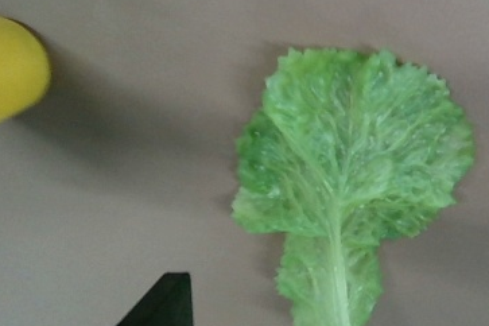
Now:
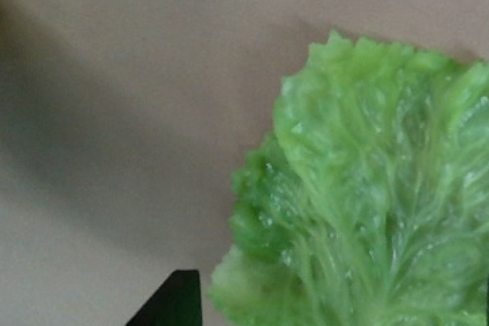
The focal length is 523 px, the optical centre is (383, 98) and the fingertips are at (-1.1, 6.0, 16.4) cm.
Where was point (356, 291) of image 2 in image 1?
[323, 197]
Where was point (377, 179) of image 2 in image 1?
[327, 128]
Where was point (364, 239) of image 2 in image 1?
[324, 164]
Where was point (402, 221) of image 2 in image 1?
[344, 151]
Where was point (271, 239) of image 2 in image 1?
[265, 178]
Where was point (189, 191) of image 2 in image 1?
[206, 158]
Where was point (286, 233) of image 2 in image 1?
[274, 173]
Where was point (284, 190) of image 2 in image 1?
[269, 146]
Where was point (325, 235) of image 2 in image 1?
[299, 168]
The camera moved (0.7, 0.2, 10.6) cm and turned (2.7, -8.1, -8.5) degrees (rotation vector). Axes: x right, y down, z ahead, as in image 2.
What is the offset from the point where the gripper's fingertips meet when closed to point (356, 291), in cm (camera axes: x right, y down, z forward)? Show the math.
Same point in image 1: (323, 197)
Lens distortion: small
With the camera's turn undone = (323, 197) rotated by (-2.7, 8.1, 8.5) degrees = (381, 217)
Parallax in y = 217 - 291 = -74 px
Pixels from centre = 217 - 98 = 119 px
Depth = (focal length × move down - pixels from centre × move ahead) / parallax = (523 × 0.2 - 119 × 10.6) / (-74) = (104.6 - 1261.4) / (-74) = -1156.8 / (-74) = 15.6 cm
Right of the camera = (x - centre x) × depth / focal length = (356 - 383) × 15.6 / 523 = -0.8 cm
Down from the camera = (y - centre y) × depth / focal length = (291 - 98) × 15.6 / 523 = 5.8 cm
From the fingertips = (right, down, depth) - fingertips = (-0.8, 5.8, 15.6) - (-1.1, 6.0, 16.4) = (0.3, -0.2, -0.8) cm
If I closed now, would that point be between the fingertips? yes
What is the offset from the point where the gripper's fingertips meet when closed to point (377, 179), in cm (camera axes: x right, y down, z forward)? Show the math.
Same point in image 1: (327, 128)
Lens distortion: small
With the camera's turn undone = (327, 128) rotated by (-2.7, 8.1, 8.5) degrees = (395, 149)
Parallax in y = 149 - 179 = -30 px
Pixels from centre = 149 - 98 = 51 px
Depth = (focal length × move down - pixels from centre × move ahead) / parallax = (523 × 0.2 - 51 × 10.6) / (-30) = (104.6 - 540.6) / (-30) = -436 / (-30) = 14.5 cm
Right of the camera = (x - centre x) × depth / focal length = (377 - 383) × 14.5 / 523 = -0.2 cm
Down from the camera = (y - centre y) × depth / focal length = (179 - 98) × 14.5 / 523 = 2.2 cm
From the fingertips = (right, down, depth) - fingertips = (-0.2, 2.2, 14.5) - (-1.1, 6.0, 16.4) = (0.9, -3.8, -1.9) cm
If I closed now, would that point be between the fingertips? no
